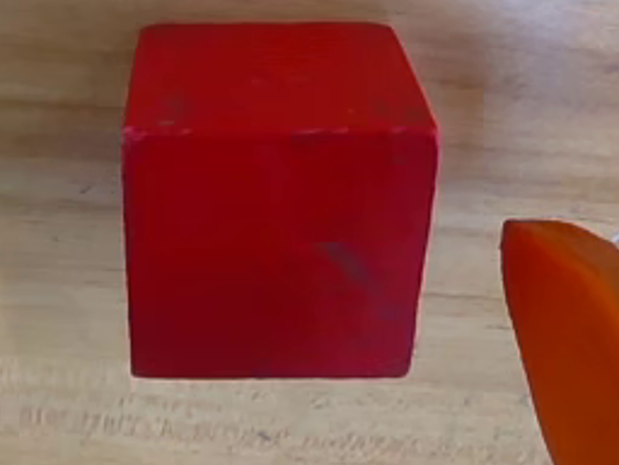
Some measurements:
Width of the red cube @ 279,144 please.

Probably around 3.9 centimetres.

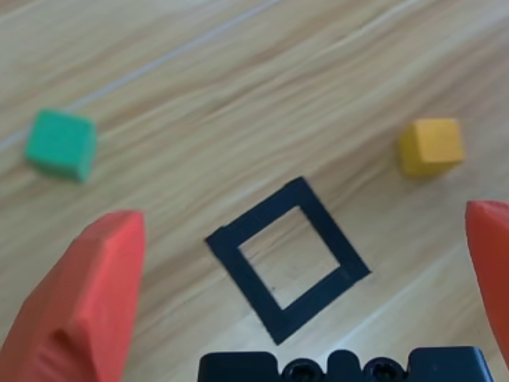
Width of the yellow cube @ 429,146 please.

Probably around 5.4 centimetres.

